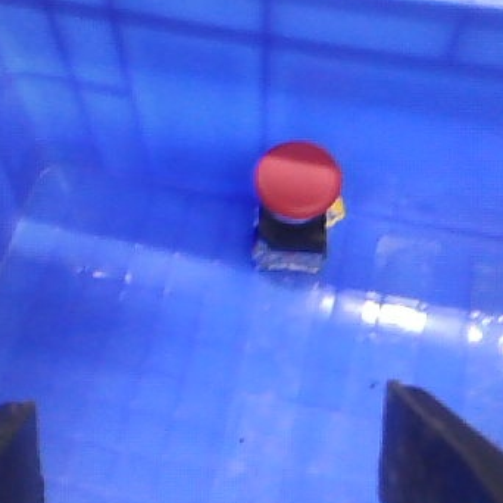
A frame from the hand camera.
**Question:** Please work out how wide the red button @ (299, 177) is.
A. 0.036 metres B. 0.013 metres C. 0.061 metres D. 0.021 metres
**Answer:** A.

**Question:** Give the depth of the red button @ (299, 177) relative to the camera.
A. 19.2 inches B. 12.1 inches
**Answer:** B.

